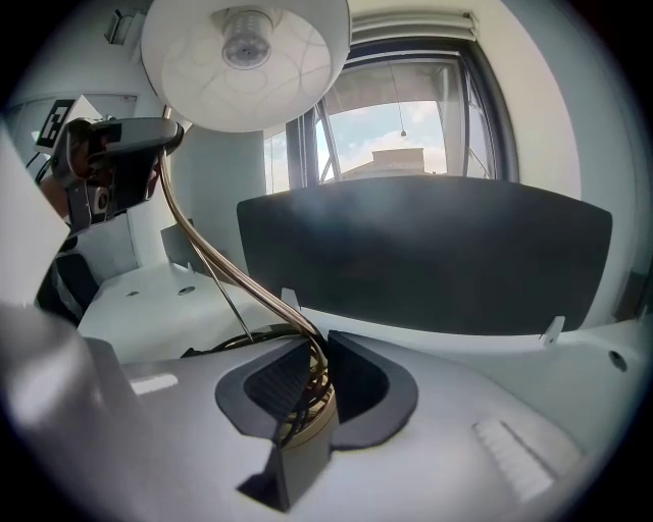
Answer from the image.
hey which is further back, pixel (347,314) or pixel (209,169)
pixel (209,169)
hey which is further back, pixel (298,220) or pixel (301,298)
pixel (301,298)
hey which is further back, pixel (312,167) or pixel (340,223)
pixel (312,167)
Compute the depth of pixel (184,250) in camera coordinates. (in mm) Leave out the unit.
603
